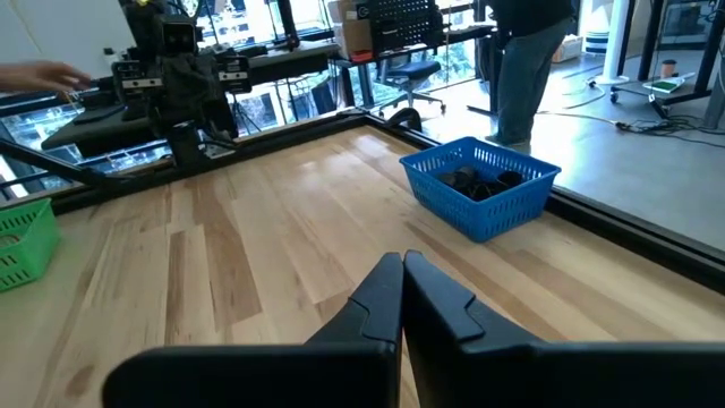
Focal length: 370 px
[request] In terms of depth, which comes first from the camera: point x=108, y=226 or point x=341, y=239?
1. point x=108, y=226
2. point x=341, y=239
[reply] 2
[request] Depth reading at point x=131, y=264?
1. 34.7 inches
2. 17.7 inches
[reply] 2
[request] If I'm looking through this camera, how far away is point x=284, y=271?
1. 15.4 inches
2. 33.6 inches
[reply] 1
